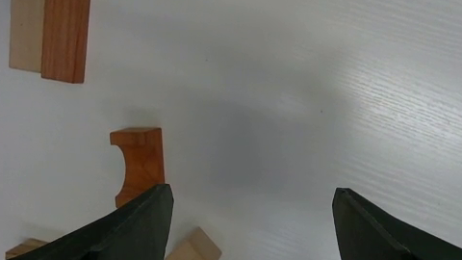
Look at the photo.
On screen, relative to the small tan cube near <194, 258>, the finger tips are higher.
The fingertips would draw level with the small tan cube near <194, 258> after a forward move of 4.1 centimetres.
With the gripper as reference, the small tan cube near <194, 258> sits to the left.
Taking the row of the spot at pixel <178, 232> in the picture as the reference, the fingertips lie above it.
